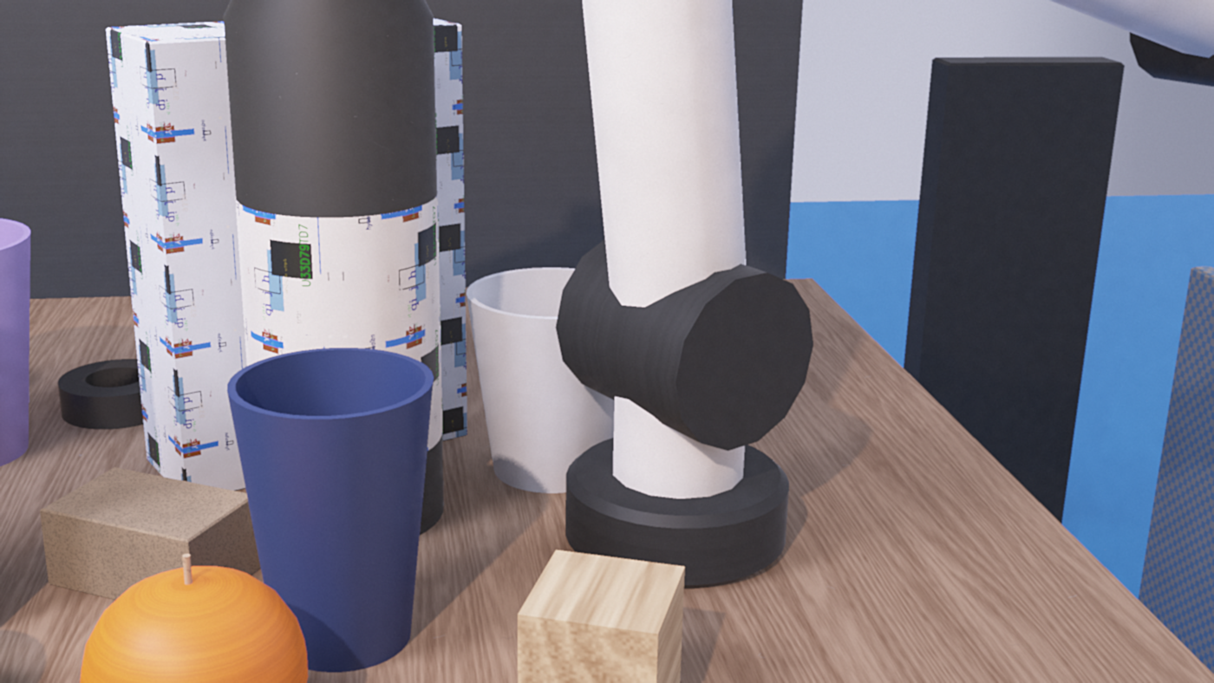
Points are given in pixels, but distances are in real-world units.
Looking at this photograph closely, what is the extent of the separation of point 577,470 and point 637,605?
15.0cm

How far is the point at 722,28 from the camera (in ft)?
1.818

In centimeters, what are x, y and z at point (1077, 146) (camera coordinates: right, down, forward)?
(67.7, -28.0, 203.9)

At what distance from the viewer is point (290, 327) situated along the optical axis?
0.606 m

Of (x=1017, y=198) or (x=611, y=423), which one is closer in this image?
(x=611, y=423)

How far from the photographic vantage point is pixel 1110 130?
6.687ft

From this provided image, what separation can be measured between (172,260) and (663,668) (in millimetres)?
303

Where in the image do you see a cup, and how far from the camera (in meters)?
(337, 492), 0.513 meters

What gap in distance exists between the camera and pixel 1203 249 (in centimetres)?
483.7

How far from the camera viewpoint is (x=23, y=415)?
729 mm

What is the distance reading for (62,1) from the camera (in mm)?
1024

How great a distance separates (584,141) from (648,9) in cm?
58.0

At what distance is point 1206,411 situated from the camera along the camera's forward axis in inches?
79.69

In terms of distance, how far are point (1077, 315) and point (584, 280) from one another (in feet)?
5.465

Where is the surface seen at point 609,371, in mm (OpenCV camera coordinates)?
(1, 13, 611)

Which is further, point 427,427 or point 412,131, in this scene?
point 412,131

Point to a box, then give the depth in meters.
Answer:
(143,531), 0.577 meters

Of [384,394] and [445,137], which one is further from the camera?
[445,137]

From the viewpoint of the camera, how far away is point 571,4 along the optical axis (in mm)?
1081
